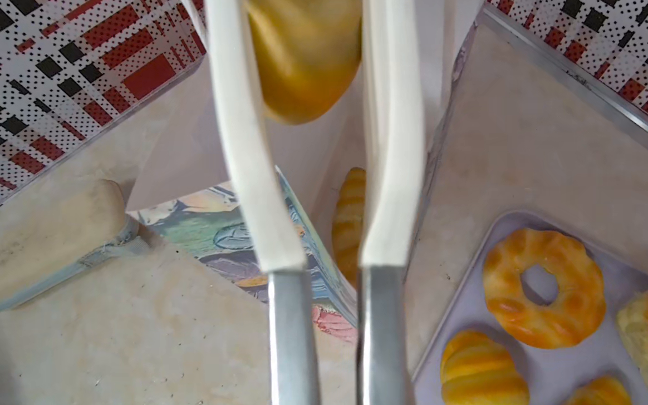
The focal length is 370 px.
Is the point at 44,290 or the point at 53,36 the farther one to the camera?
the point at 53,36

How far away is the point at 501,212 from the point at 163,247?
1.218 ft

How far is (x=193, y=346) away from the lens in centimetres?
38.1

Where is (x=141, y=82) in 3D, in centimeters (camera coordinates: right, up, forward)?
(-26.3, 16.3, 55.3)

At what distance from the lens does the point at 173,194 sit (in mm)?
135

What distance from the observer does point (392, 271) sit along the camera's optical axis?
2.46 inches

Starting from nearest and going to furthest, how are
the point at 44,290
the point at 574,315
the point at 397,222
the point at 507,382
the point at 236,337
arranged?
the point at 397,222 → the point at 507,382 → the point at 574,315 → the point at 236,337 → the point at 44,290

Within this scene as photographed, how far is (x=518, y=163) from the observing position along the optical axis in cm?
40.7

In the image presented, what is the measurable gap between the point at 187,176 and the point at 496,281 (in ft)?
0.983

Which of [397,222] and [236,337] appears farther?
[236,337]

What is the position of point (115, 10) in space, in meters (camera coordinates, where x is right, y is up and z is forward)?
(-0.253, 0.219, 0.469)

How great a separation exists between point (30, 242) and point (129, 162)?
0.131 metres

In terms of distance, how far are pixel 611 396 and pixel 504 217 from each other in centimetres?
16.7

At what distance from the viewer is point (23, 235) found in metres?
0.400

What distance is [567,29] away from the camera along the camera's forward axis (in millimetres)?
462

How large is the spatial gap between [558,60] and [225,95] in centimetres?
54.3

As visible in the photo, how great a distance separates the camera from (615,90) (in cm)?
45.1

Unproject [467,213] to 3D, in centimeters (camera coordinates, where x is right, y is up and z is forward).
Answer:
(15.4, -1.1, 39.3)

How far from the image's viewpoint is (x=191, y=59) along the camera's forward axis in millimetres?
580

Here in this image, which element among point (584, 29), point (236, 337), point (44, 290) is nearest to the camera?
point (236, 337)

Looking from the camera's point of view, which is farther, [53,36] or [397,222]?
[53,36]

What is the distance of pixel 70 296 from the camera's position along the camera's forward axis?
0.418 metres

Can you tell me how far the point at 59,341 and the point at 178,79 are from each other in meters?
0.369
